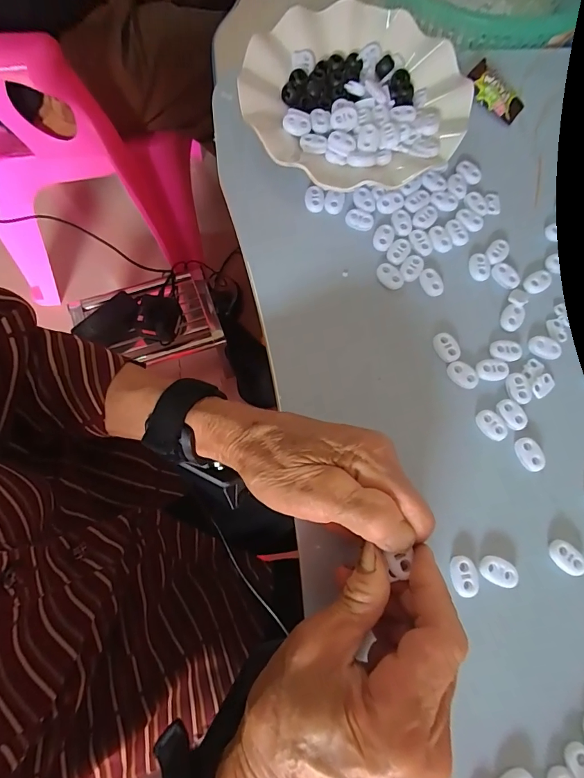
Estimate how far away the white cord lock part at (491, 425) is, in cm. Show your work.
Edge pixels: (480, 410), (503, 439)
Physical size ~ 2.5 cm
Size in pixels = sqrt((503 - 480)**2 + (439 - 410)**2) = 37 px
Focal length ~ 400 px
Distance from the camera = focal length * physical size / size in pixels = 400 * 2.5 / 37 = 27.0 cm
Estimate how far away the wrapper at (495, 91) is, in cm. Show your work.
Edge pixels: (471, 70), (515, 119)
Physical size ~ 5.6 cm
Size in pixels = sqrt((515 - 471)**2 + (119 - 70)**2) = 66 px
Distance from the camera = focal length * physical size / size in pixels = 400 * 5.6 / 66 = 33.9 cm
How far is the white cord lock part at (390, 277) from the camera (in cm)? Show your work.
Edge pixels: (378, 265), (401, 288)
Physical size ~ 2.3 cm
Size in pixels = sqrt((401 - 378)**2 + (288 - 265)**2) = 33 px
Distance from the camera = focal length * physical size / size in pixels = 400 * 2.3 / 33 = 27.9 cm
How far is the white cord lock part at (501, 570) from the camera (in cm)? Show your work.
Edge pixels: (480, 562), (518, 583)
Physical size ~ 2.6 cm
Size in pixels = sqrt((518 - 480)**2 + (583 - 562)**2) = 43 px
Distance from the camera = focal length * physical size / size in pixels = 400 * 2.6 / 43 = 24.2 cm
